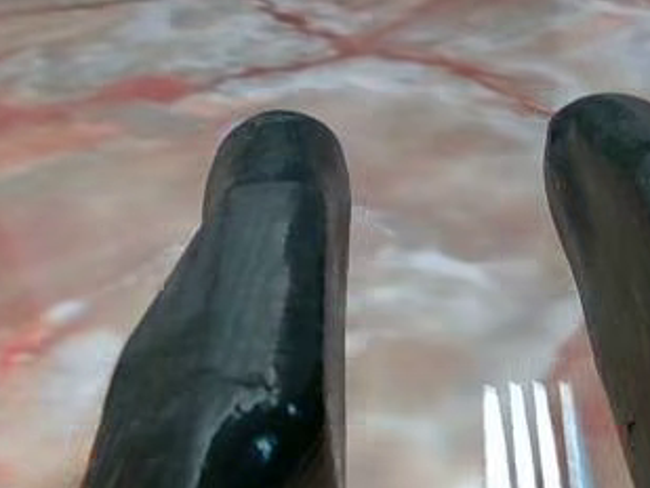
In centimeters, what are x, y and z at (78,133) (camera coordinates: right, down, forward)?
(-12.5, -5.7, 42.7)

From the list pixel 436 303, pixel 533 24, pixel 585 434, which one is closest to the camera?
pixel 585 434

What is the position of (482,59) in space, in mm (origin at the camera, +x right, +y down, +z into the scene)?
(86, -102, 453)

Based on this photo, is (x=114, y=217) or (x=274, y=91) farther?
(x=274, y=91)

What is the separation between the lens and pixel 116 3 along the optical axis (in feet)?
2.184

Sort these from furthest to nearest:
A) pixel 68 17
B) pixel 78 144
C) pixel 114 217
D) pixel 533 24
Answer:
1. pixel 68 17
2. pixel 533 24
3. pixel 78 144
4. pixel 114 217

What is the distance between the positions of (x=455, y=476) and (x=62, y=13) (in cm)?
55.9

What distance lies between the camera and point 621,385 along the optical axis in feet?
0.281

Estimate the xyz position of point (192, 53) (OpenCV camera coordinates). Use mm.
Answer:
(-83, -119, 519)

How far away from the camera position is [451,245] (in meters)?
0.294

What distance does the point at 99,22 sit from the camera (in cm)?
61.8

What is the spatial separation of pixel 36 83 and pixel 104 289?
0.849 ft

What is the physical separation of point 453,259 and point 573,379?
0.070 metres

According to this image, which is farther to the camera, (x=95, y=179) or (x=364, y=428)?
(x=95, y=179)

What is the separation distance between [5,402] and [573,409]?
0.160 m

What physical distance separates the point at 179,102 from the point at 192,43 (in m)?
0.110

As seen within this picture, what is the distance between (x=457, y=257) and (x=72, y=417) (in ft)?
0.431

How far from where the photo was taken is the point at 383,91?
1.397ft

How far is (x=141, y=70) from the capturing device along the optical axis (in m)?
0.502

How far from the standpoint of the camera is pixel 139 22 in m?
0.605

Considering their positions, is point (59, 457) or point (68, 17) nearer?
point (59, 457)

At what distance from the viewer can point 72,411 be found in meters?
0.243

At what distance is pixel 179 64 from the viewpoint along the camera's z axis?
1.657ft
